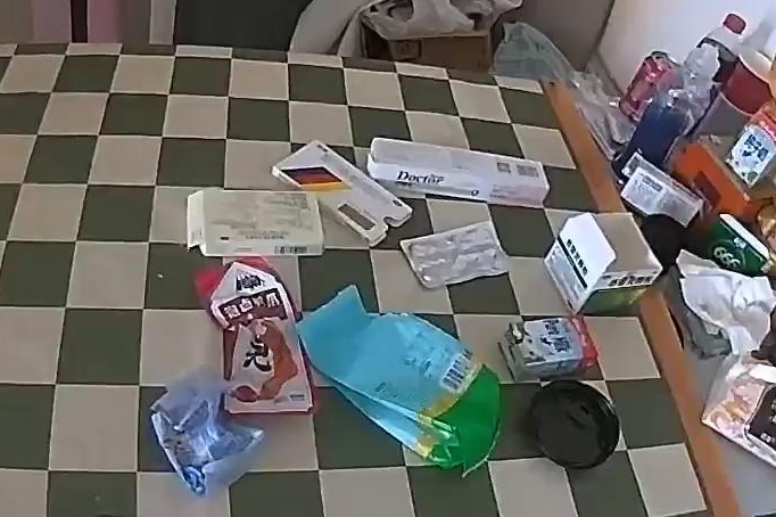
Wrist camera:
If every pixel's x is replaced by image width minus x, does the crumpled blue wrapper located at (198, 428) then sit to the left or right of the pill blister?
right

Is the black lid less or more of a hazard to an arm working on the right side of the view than to one on the left?
more

After rotating the photo 90 degrees clockwise, is the crumpled blue wrapper located at (198, 428) lower or higher than the pill blister?
higher

Does reaching the pill blister with the camera take a longer move than reaching the crumpled blue wrapper located at (198, 428)?
yes

If the photo is revealed on screen with a downward wipe, which of the pill blister or the red snack wrapper located at (256, 351) shows up first?
the pill blister

